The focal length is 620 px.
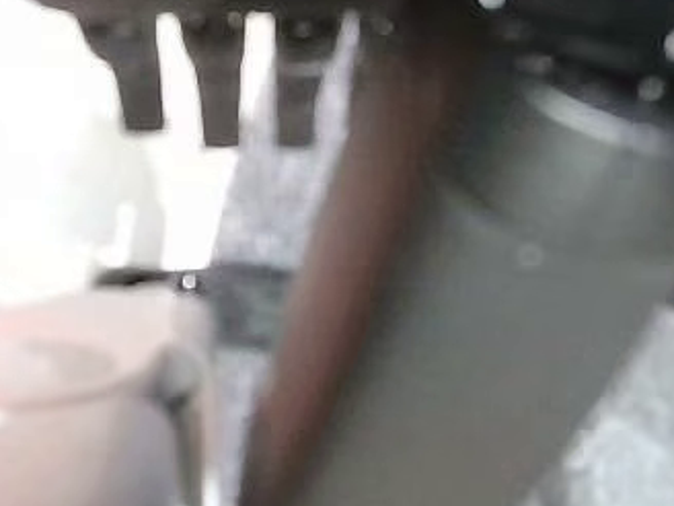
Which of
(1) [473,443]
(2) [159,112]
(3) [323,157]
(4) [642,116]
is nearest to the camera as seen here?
(4) [642,116]

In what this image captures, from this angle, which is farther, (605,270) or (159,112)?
(159,112)

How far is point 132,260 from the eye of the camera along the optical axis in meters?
0.460

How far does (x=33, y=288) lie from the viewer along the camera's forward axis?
0.443 m

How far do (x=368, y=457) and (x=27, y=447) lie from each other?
0.307ft

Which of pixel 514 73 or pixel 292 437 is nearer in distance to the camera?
pixel 514 73

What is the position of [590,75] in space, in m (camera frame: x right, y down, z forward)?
(0.020, -0.014, 0.051)

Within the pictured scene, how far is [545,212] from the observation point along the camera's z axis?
5.1 centimetres

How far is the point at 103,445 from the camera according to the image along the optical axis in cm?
14.3

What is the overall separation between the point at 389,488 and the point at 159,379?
13.2cm

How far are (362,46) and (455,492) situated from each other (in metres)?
0.051

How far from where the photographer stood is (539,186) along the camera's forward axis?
1.95 inches

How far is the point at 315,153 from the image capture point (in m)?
0.480

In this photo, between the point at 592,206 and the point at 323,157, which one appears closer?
the point at 592,206

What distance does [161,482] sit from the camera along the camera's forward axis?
0.149 meters

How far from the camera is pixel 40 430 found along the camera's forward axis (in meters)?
0.141

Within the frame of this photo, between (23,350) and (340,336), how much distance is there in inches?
6.67

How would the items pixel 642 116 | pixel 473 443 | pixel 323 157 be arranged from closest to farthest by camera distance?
pixel 642 116, pixel 473 443, pixel 323 157

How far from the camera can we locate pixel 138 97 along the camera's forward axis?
0.451 feet

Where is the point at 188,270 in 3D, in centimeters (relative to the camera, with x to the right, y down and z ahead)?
(-11.0, 1.3, 44.8)

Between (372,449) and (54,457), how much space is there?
0.294 ft

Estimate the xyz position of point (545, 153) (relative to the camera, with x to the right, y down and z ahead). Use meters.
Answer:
(0.016, -0.008, 0.048)

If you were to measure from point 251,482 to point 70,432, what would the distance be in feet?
0.244
